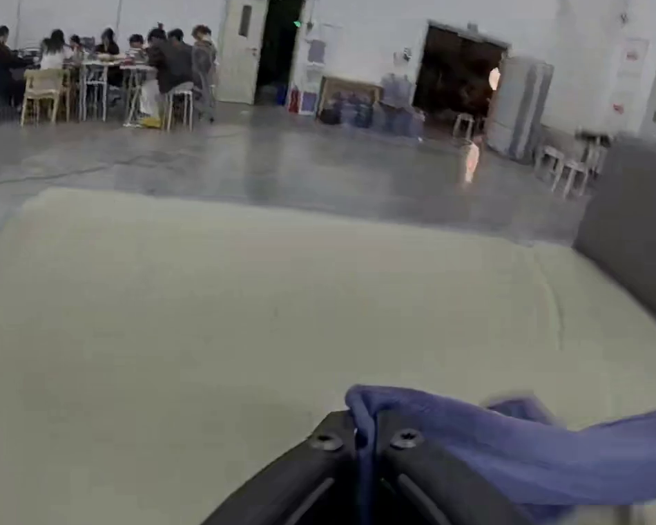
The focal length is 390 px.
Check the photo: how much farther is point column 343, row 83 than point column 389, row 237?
4784 millimetres
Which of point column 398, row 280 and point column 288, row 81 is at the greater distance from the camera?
Point column 288, row 81
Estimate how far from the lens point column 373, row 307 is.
845 millimetres
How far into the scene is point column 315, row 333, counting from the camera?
739 millimetres
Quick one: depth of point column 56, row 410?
473 millimetres
